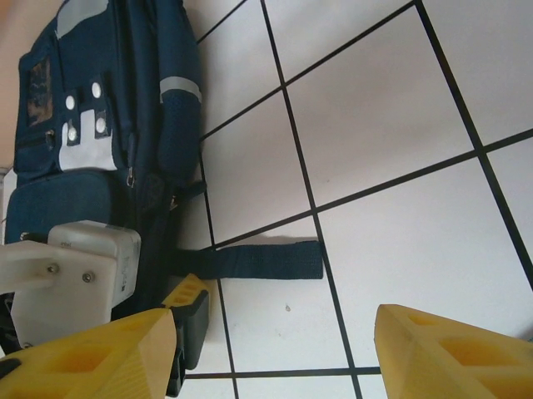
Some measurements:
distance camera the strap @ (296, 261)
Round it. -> ~22 centimeters
